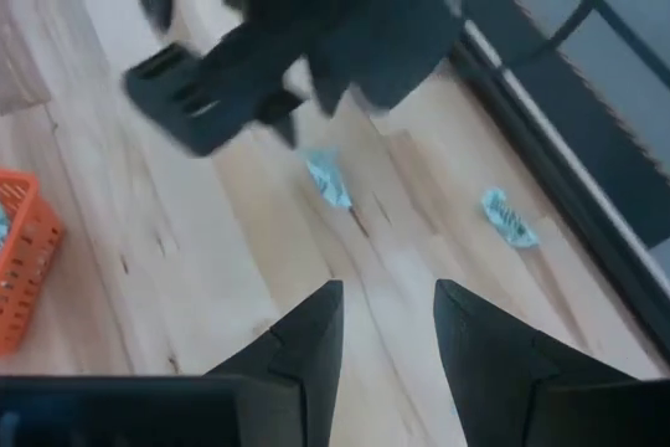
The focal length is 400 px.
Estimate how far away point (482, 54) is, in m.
0.346
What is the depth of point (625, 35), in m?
1.381
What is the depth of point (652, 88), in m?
1.304
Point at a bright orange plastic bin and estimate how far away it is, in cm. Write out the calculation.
Location: (0, 316)
Edge pixels: (8, 171), (8, 353)
Apparent span = 353 − 171 = 182 px
Actual span ≈ 11.0 cm
Distance = focal length × actual span ÷ apparent span = 400 × 11.0 ÷ 182 = 24.2 cm
